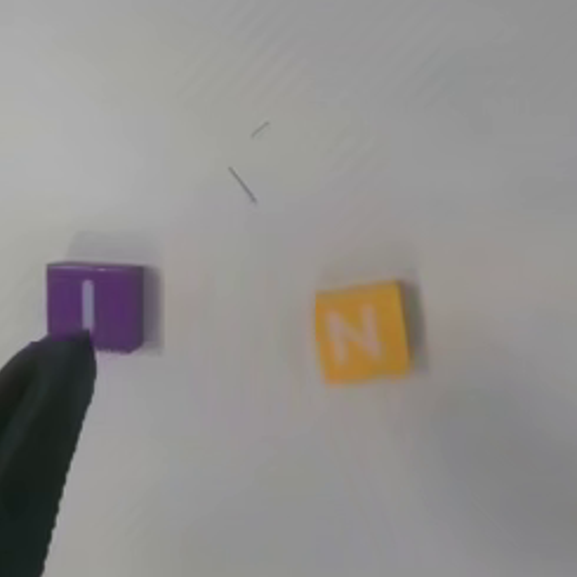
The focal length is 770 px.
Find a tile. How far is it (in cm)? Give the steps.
Pixel: (97, 293)
Opposite edges: (48, 307), (142, 307)
Span in the image = 142 - 48 = 94 px
True span: about 3.2 cm
Distance from the camera = focal length * true span / span in the image = 770 * 3.2 / 94 = 26.2 cm
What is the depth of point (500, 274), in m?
0.259
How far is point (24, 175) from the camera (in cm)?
26.4
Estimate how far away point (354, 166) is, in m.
0.255
